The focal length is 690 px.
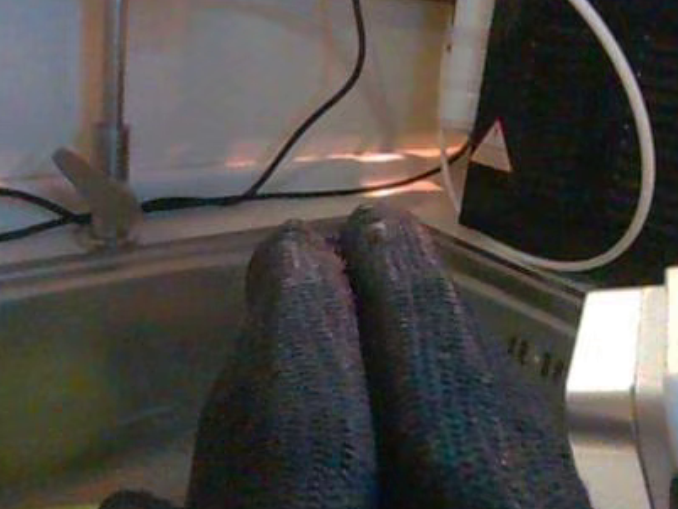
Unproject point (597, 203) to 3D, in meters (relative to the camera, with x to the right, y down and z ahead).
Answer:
(0.189, -0.038, 0.513)

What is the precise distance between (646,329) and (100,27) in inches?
17.22

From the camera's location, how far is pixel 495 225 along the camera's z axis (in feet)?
1.93

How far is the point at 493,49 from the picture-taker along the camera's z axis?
0.56 meters

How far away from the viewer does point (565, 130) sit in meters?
0.52

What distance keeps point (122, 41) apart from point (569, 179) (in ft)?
1.12

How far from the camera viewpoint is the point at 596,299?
0.439 ft

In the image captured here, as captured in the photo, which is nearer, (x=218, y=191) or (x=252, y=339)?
(x=252, y=339)

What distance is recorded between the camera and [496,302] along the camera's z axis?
1.674ft

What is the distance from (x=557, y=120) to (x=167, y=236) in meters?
0.31

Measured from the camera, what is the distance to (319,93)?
24.45 inches

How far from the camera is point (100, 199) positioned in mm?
433

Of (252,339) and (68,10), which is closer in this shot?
(252,339)

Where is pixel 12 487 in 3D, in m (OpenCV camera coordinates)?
(-0.213, 0.152, 0.436)

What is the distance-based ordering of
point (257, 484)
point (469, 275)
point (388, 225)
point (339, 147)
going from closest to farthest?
point (257, 484)
point (388, 225)
point (469, 275)
point (339, 147)

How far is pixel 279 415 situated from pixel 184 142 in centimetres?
51.3

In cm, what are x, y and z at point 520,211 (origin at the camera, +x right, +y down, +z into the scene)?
(14.7, -3.5, 56.6)

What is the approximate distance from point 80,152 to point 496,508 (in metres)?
0.48

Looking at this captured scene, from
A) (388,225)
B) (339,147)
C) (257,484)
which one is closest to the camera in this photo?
(257,484)

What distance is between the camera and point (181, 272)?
0.47 m

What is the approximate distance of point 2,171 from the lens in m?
0.46

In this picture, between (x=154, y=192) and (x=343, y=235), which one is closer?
(x=343, y=235)

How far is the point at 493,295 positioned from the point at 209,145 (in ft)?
0.85
